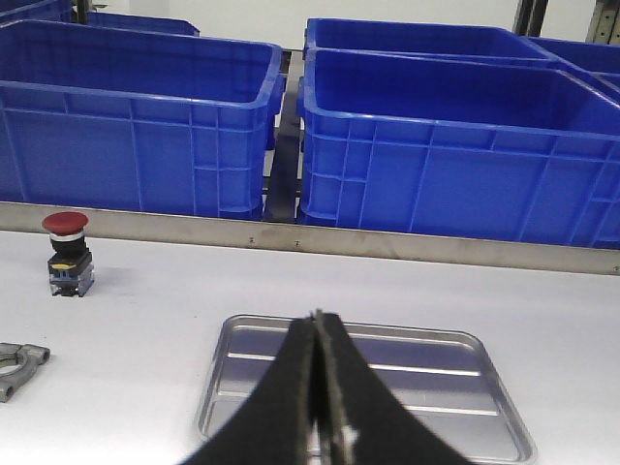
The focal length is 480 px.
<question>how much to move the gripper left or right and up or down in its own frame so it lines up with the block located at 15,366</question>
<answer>Left: 23.1 centimeters; down: 16.6 centimeters</answer>
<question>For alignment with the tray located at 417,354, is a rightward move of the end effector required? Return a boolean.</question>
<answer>True</answer>
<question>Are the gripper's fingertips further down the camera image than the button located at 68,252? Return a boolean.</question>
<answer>True</answer>
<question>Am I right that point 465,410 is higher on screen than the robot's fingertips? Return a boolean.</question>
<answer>False</answer>
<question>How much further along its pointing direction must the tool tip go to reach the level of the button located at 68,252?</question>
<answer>Roughly 31.7 centimeters</answer>
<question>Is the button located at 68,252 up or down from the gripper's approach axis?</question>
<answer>Down</answer>
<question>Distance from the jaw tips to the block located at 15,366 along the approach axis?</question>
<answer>Roughly 21.1 centimeters</answer>
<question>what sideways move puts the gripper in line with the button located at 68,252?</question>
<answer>Left: 23.2 centimeters</answer>
